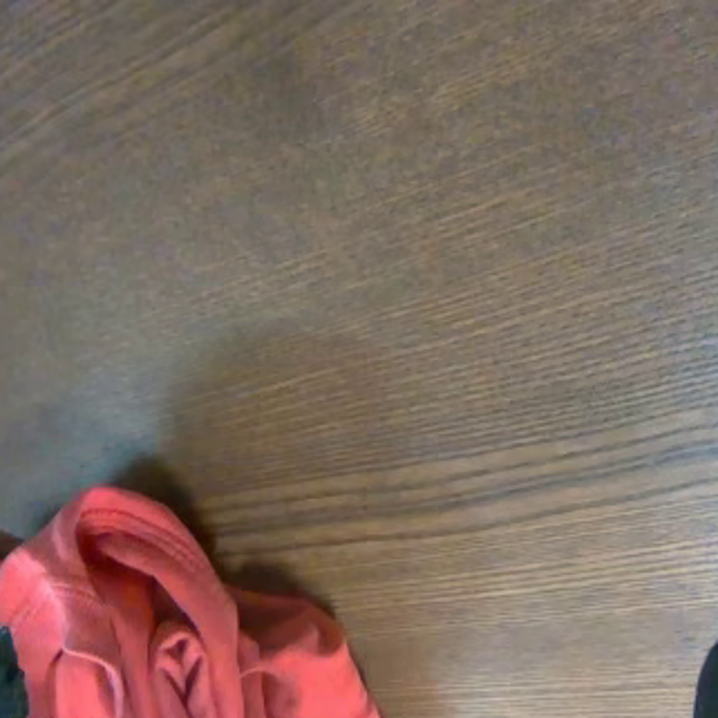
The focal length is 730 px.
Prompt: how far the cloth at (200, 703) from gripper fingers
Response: Around 19.0 centimetres, I'd say.

